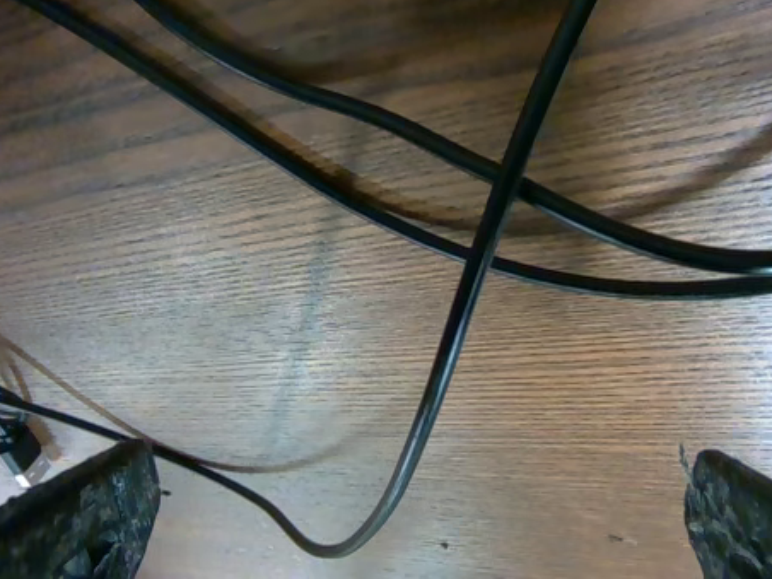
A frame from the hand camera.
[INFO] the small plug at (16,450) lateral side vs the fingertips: left
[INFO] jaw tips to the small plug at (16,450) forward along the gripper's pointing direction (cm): 10.5
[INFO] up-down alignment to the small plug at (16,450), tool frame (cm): down 9.3
